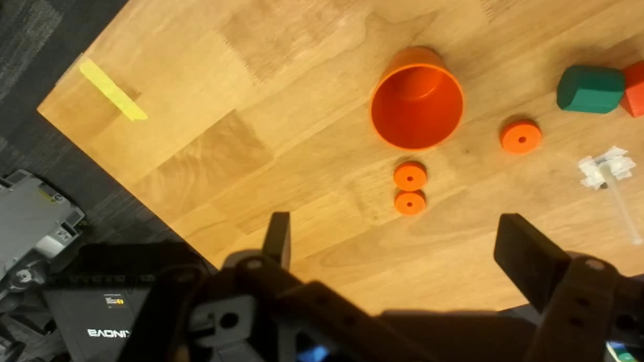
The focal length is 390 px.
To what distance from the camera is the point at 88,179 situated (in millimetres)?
1655

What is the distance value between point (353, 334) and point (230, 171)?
44.3 centimetres

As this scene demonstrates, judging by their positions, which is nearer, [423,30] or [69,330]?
[423,30]

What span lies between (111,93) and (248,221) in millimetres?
237

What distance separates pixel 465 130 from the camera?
412mm

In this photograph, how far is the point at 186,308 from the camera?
0.094 metres

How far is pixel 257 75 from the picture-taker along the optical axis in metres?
0.418

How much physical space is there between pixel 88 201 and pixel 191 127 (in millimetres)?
1557

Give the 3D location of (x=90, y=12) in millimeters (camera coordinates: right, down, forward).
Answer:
(-724, -527, 1209)

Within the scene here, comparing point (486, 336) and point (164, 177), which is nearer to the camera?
point (486, 336)

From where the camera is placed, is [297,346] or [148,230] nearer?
[297,346]

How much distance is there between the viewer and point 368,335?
78 millimetres

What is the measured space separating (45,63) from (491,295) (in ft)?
5.108

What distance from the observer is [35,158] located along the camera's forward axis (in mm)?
1636

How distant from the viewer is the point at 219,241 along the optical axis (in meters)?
0.586

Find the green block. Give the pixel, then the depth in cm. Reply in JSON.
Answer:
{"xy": [590, 90], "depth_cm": 32.9}

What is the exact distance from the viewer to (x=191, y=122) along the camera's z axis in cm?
46.8

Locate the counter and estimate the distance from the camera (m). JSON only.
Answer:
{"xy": [235, 69], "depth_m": 0.418}

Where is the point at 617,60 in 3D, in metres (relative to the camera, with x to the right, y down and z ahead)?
(0.265, -0.108, 0.348)
